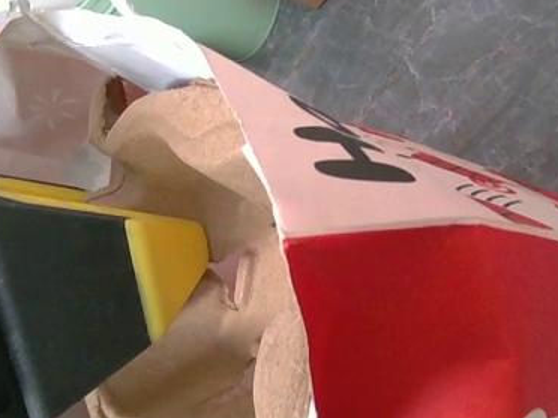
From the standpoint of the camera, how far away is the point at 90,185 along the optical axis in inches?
9.07

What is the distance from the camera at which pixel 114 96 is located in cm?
20.6

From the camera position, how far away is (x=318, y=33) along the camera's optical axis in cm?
49.6

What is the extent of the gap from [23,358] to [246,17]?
444 mm

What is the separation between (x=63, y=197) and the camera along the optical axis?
7.77 inches

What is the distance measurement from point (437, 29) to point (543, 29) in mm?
79

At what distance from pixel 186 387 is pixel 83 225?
0.219 ft

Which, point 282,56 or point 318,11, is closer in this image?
point 318,11

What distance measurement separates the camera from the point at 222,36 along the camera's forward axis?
544mm

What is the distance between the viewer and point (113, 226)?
0.502ft

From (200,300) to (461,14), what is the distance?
28.4cm

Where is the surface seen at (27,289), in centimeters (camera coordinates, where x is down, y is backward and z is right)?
(2.0, -14.3, -6.1)

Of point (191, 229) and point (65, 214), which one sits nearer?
point (65, 214)

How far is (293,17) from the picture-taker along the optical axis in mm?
528

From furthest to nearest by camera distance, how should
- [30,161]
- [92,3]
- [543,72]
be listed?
[92,3] → [543,72] → [30,161]

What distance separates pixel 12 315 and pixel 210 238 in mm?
65

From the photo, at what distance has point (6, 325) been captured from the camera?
0.471 ft

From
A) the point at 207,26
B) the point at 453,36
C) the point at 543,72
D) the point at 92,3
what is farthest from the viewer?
the point at 207,26

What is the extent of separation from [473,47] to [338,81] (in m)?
0.12

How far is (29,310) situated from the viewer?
144 millimetres

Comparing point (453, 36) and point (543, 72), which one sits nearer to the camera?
point (543, 72)

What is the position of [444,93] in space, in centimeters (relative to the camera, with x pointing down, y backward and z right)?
(-7.5, -38.3, 10.8)

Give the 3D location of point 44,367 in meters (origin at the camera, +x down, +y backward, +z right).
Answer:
(0.040, -0.146, -0.059)
